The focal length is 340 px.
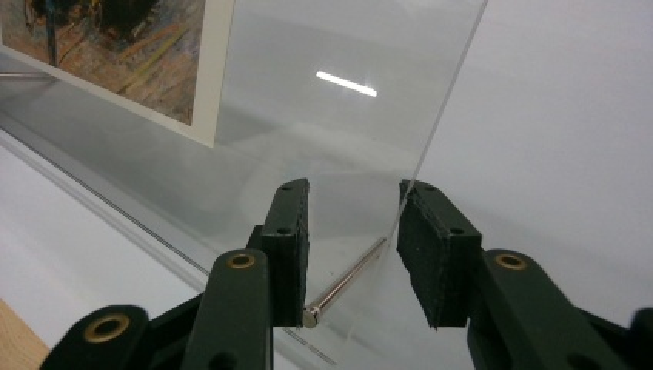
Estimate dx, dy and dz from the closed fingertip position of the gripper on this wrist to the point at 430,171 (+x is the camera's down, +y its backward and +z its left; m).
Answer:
(-0.014, -0.085, -0.053)

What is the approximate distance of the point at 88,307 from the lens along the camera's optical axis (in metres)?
0.165

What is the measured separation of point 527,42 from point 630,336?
28.4 cm

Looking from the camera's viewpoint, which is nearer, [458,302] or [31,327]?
[458,302]

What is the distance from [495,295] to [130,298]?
0.169m

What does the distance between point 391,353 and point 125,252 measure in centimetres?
14.6

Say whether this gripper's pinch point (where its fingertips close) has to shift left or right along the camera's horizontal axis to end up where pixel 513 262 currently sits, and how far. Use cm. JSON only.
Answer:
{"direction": "right", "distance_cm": 3.2}

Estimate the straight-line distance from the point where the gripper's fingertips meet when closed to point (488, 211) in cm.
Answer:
10.3

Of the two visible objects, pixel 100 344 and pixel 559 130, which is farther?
pixel 559 130

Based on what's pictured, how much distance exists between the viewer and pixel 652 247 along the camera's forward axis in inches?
6.33

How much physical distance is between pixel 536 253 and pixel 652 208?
72 mm

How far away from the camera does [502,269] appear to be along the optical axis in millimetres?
68

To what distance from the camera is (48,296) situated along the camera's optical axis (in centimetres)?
17.0

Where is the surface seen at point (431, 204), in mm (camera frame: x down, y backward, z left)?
(5, -90, -29)

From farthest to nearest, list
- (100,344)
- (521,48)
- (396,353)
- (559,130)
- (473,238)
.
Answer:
(521,48) > (559,130) > (396,353) > (473,238) > (100,344)

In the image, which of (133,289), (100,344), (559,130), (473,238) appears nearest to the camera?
(100,344)

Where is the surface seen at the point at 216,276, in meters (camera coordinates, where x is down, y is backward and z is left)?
(0.018, -0.067, 0.022)

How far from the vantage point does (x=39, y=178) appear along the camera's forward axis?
219mm

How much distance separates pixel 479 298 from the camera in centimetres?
7.2

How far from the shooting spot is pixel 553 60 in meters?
0.259

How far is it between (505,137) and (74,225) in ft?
0.872

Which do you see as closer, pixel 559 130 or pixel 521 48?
pixel 559 130

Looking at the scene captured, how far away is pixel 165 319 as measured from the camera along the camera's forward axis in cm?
6.3

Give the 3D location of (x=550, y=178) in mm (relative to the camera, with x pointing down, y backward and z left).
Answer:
(-4, -190, -128)

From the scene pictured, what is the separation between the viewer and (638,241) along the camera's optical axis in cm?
16.3

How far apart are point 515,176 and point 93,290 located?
23.6 cm

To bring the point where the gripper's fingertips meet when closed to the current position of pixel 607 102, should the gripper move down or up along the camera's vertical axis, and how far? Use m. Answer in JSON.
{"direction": "up", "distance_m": 0.062}
